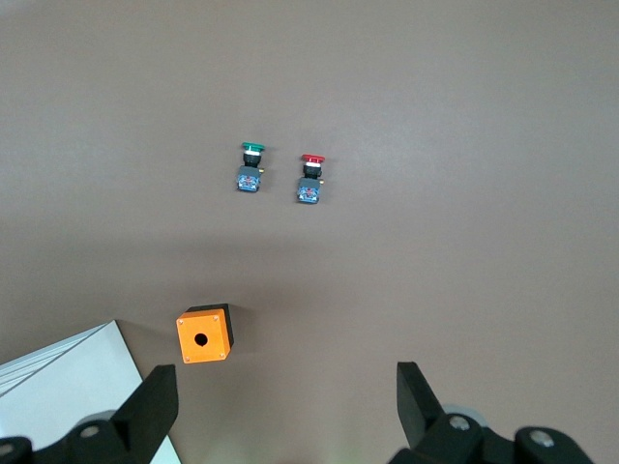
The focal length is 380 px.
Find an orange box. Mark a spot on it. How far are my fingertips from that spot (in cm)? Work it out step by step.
Where the fingertips would meet: at (287, 369), depth ~ 16.4 cm
Orange box: at (205, 328), depth ~ 61.3 cm
Forward = object depth - fingertip depth = 61.3 - 16.4 = 44.9 cm
Right of the fingertips ~ -16.3 cm
Down from the fingertips ~ 9.6 cm
Straight-line distance = sqrt(forward**2 + right**2 + down**2) = sqrt(44.9**2 + (-16.3)**2 + 9.6**2) = 48.7 cm
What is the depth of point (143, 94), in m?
0.626
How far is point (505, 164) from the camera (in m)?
0.627
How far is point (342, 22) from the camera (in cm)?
60.3
